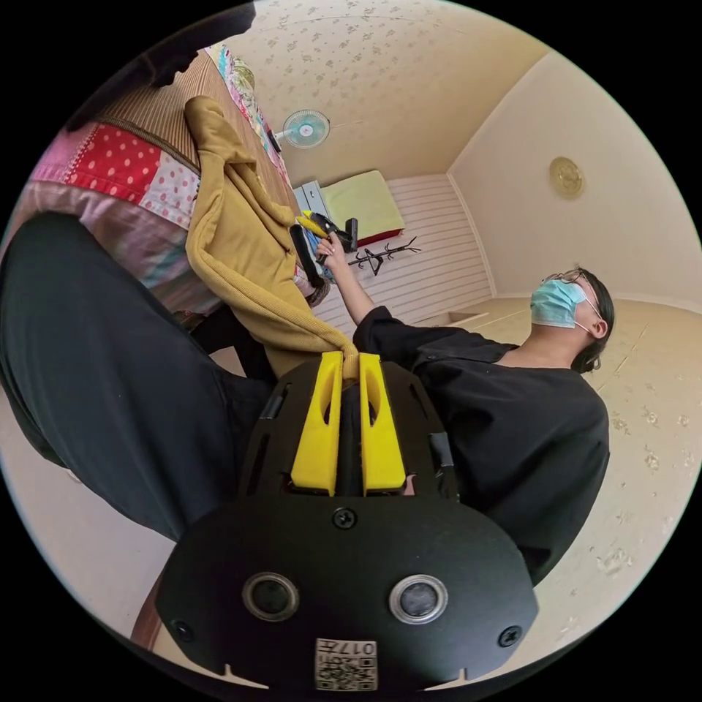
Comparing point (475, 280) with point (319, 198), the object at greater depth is point (475, 280).
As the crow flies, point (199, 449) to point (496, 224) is 3.63 m.
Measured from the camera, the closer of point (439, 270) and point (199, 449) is point (199, 449).
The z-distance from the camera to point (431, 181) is 2.50 m.
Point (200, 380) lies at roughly 0.16 m from the camera.
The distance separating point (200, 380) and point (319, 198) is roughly 2.87 m.
